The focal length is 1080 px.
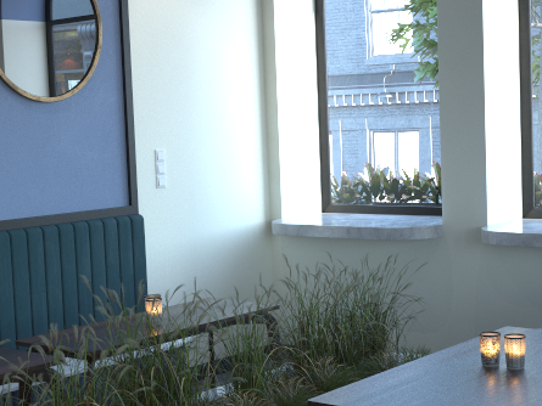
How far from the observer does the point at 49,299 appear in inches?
239

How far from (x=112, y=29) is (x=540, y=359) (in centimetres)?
354

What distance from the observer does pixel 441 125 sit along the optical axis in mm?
6743

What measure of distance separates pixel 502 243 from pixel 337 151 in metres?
1.96

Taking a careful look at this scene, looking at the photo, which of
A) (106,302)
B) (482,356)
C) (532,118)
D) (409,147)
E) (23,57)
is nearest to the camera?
(482,356)

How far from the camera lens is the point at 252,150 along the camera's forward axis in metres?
7.52

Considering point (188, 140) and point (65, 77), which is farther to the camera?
point (188, 140)

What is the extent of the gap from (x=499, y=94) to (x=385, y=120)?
1097mm

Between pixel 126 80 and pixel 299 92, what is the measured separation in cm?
161

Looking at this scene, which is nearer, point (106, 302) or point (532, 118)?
point (106, 302)

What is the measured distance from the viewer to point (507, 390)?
361cm

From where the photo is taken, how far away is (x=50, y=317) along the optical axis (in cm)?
607

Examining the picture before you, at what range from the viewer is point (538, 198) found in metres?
6.90

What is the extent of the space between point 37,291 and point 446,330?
2.57 meters

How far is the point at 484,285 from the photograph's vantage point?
6645 millimetres

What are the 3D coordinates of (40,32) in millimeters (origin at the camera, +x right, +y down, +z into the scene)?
(-1288, -958, 6068)

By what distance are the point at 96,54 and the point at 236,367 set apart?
270 centimetres

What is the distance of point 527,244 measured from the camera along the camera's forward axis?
6109 millimetres

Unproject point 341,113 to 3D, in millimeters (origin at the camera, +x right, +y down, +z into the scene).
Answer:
(512, -649, 7827)

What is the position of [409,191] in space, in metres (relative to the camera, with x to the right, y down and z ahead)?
(0.97, -0.08, 7.52)

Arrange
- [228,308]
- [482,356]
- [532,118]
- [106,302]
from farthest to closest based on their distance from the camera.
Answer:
[532,118], [106,302], [228,308], [482,356]

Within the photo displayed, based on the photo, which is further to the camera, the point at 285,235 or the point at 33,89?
the point at 285,235

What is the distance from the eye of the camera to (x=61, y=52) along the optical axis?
6186 mm
